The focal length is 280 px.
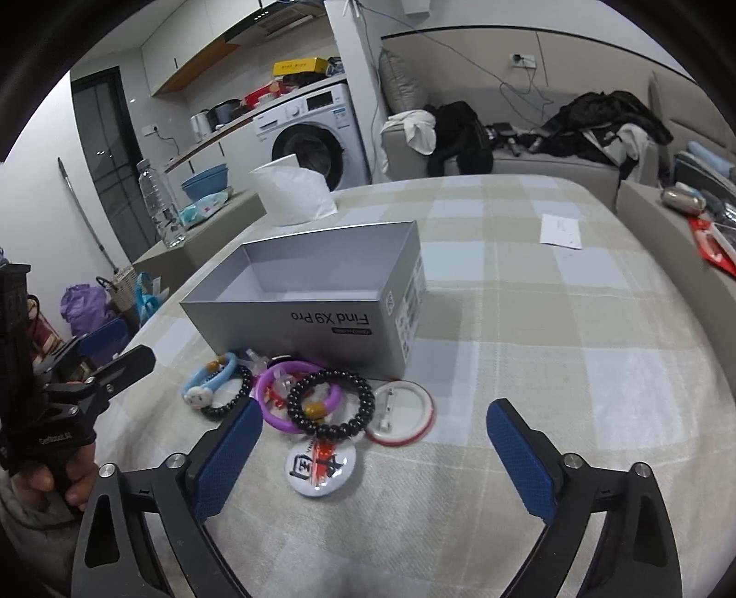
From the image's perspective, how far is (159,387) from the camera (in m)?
0.222

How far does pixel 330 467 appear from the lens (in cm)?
13.1

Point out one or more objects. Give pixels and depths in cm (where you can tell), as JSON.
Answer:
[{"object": "grey box", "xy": [317, 318], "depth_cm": 15.5}, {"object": "washing machine", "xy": [313, 134], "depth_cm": 123.4}, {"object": "black bead bracelet", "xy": [338, 403]}]

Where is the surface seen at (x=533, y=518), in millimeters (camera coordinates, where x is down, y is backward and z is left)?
(93, -93, -73)

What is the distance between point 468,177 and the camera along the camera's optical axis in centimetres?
48.4

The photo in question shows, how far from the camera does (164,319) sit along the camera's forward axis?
33.0cm

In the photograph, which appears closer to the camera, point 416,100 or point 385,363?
point 385,363

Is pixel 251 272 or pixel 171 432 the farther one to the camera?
pixel 251 272

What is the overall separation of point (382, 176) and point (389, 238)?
53.25 inches

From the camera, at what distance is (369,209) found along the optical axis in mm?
437

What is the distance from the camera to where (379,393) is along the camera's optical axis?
0.168 m

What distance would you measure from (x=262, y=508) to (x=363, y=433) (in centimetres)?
7.6

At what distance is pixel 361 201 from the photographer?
48.6 centimetres

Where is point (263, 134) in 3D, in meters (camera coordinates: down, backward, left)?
(-1.077, -1.297, 0.655)

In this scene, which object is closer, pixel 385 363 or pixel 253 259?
pixel 385 363

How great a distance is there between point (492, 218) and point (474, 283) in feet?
0.487

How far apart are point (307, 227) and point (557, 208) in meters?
0.390

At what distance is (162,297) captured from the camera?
1.477ft
